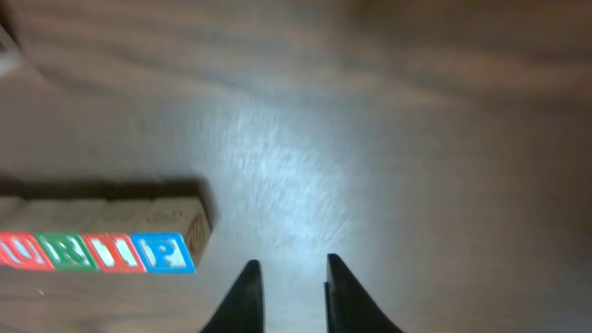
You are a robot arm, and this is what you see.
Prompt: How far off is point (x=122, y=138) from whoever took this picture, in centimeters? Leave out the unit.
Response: 17.2

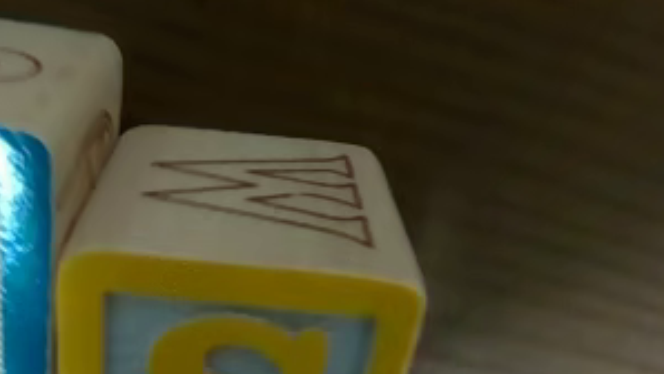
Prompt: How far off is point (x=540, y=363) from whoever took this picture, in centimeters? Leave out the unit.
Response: 10.0

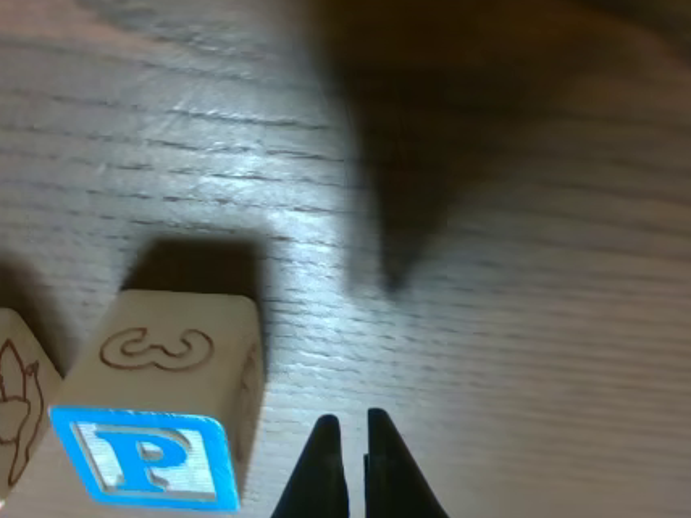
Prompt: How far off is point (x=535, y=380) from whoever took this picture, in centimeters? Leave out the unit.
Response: 11.7

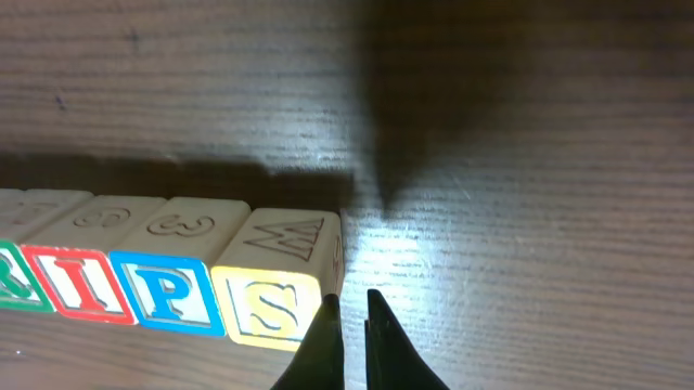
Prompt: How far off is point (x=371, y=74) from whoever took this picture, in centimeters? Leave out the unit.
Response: 9.1

